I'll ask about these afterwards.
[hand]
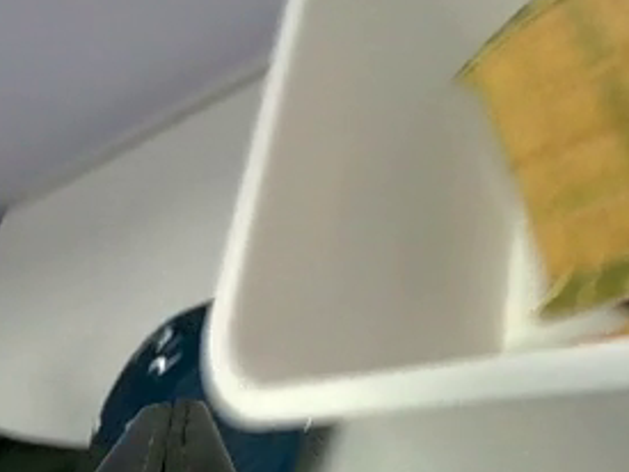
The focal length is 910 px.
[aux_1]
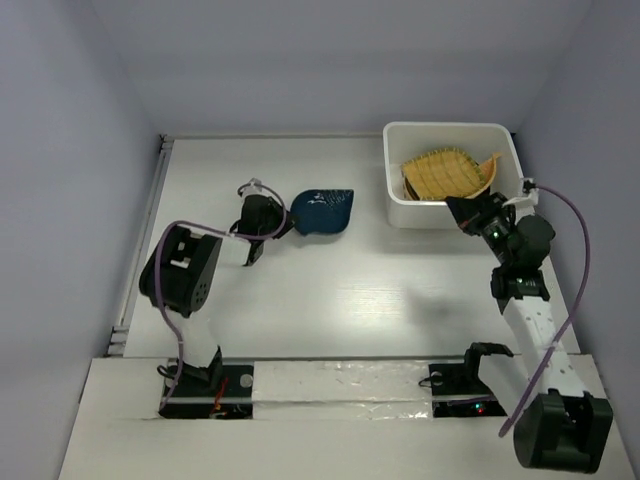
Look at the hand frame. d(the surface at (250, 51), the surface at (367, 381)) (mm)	552
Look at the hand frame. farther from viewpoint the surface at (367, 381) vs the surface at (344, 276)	surface at (344, 276)
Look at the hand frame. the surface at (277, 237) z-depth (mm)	318
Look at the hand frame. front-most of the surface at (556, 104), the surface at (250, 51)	surface at (556, 104)
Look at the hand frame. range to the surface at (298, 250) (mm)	321
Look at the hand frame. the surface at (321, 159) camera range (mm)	341
